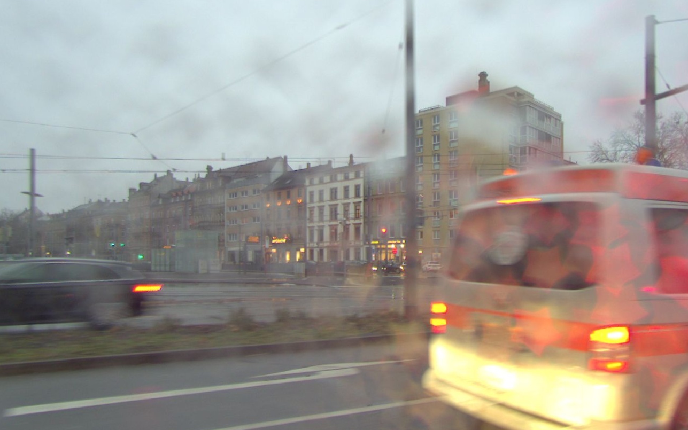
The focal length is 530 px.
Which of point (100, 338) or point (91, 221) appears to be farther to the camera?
point (91, 221)

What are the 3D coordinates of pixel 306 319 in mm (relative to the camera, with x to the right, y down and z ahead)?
(-790, 2100, 10922)

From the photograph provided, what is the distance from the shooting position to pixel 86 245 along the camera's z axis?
52501 mm

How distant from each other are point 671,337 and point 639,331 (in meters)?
0.30

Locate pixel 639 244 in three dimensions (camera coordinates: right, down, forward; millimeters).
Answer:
(1951, 190, 3517)

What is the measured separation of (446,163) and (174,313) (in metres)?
69.7

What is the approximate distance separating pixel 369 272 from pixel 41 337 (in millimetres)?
27929

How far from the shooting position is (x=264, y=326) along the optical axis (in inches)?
371

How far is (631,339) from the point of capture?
3200mm

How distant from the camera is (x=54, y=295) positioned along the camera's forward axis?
1021cm

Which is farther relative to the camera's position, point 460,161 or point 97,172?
point 460,161

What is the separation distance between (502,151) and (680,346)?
71077 mm

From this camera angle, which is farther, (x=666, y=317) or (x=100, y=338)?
(x=100, y=338)

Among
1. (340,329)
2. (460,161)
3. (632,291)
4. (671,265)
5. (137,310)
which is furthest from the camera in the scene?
(460,161)

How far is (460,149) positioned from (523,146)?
847cm

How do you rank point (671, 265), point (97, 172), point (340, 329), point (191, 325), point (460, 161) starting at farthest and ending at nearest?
point (460, 161) > point (97, 172) > point (191, 325) > point (340, 329) > point (671, 265)

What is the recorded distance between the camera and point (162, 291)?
452 inches

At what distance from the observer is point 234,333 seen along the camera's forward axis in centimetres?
860

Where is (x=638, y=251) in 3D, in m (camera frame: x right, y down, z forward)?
(1.95, 0.24, 3.52)

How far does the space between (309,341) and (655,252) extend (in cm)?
538

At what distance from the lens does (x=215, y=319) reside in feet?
35.3

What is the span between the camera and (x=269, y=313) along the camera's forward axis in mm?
11619

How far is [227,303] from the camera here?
9.35 meters
